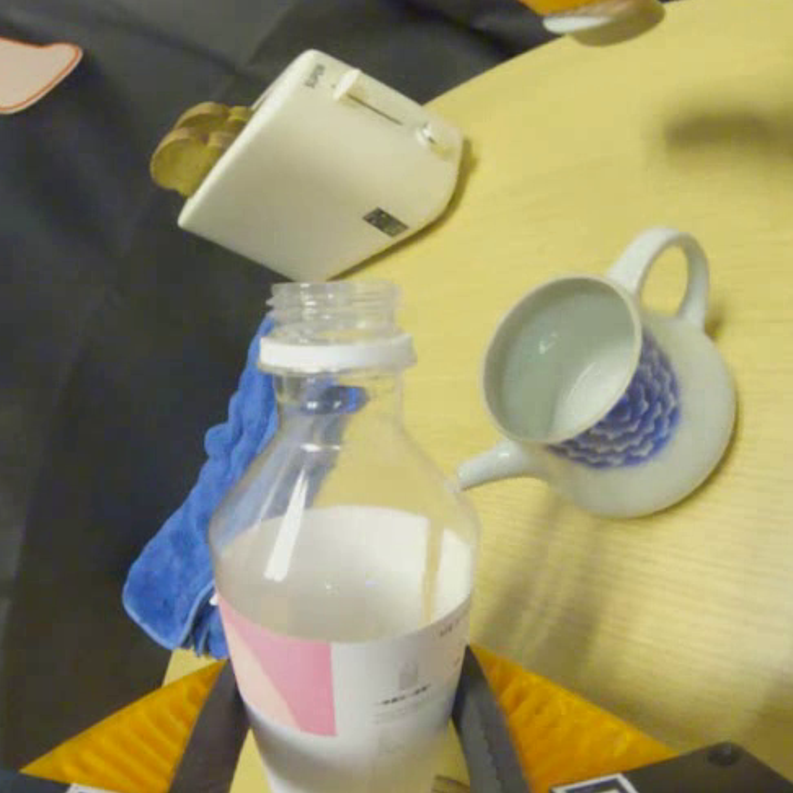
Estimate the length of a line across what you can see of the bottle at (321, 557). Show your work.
Actual span ≈ 5.2 cm
Edge pixels: (212, 557), (474, 557)
Span in the image = 474 - 212 = 262 px
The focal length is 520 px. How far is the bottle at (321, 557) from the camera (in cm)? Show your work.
Depth = focal length · actual span / span in the image = 520 · 5.2 / 262 = 10.3 cm
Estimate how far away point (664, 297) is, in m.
0.21
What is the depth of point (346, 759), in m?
0.10
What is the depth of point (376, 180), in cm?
34.9
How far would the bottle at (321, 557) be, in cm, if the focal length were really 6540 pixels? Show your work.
Depth = focal length · actual span / span in the image = 6540 · 5.2 / 262 = 129.8 cm
